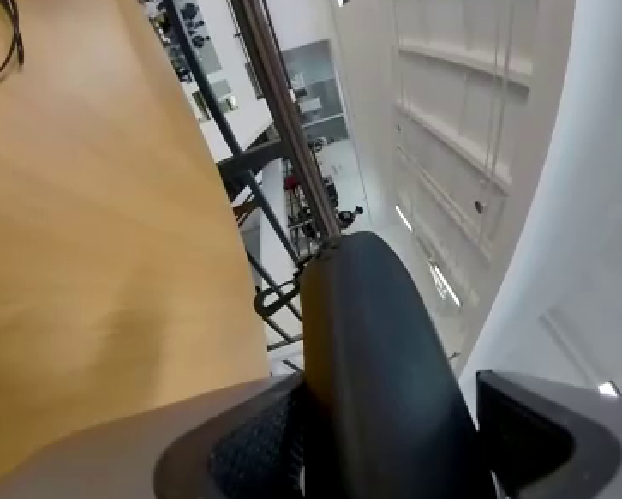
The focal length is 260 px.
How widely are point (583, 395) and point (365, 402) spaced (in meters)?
0.072

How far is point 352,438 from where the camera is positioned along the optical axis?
0.077m

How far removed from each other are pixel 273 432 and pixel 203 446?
3.1cm

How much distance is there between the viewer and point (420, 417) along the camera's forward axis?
0.237 feet

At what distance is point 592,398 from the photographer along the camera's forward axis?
0.040 m

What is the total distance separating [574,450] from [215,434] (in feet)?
0.284

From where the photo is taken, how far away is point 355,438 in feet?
0.249

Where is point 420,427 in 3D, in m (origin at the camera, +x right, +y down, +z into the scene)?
(0.033, 0.060, 0.071)

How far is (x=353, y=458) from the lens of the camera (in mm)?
72

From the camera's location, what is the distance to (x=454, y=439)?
6.7cm

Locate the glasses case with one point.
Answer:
(374,362)

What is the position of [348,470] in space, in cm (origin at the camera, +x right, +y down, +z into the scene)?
(0.8, 7.2, 7.0)

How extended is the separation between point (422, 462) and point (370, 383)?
31mm

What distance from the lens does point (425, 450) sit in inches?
2.59

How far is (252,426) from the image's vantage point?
69 millimetres
